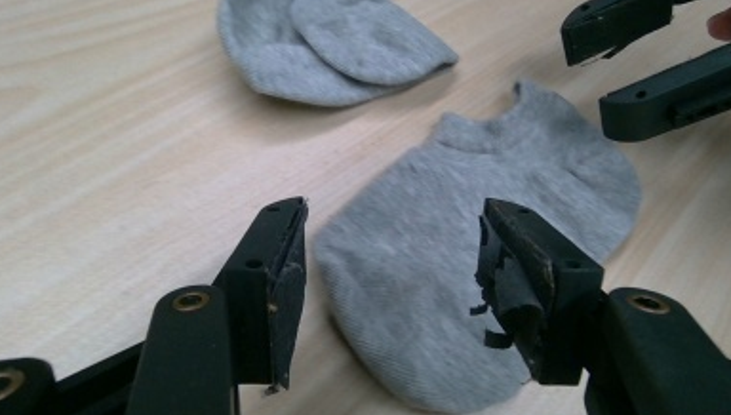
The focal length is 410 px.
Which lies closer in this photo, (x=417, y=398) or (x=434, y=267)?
(x=417, y=398)

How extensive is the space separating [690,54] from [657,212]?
139 millimetres

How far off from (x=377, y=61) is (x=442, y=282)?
94mm

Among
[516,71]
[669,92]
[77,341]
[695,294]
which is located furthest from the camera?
[516,71]

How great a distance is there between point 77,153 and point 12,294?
5.0 centimetres

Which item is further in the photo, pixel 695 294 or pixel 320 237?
pixel 695 294

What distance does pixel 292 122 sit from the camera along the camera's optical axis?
163mm

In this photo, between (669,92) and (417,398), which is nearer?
(417,398)

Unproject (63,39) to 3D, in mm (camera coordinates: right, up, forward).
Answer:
(-121, 67, 163)

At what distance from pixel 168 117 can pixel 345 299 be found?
9.6cm

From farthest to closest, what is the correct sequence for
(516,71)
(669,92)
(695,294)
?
(516,71) > (695,294) > (669,92)

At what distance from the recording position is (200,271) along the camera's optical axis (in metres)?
0.125

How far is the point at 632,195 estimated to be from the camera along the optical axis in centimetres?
16.8

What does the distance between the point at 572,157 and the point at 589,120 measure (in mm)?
38

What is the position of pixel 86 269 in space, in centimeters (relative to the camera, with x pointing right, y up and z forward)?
(-8.2, -1.8, 11.9)

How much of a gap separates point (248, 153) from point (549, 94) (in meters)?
0.133

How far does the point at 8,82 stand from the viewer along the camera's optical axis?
0.482 ft

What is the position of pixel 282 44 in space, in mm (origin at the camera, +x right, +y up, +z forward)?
(-34, 67, 170)

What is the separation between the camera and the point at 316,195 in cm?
14.8

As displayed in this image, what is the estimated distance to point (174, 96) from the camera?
15.9 cm

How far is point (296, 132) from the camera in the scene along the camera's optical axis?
0.527ft

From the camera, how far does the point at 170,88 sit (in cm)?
16.0

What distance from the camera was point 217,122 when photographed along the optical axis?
15.6 cm
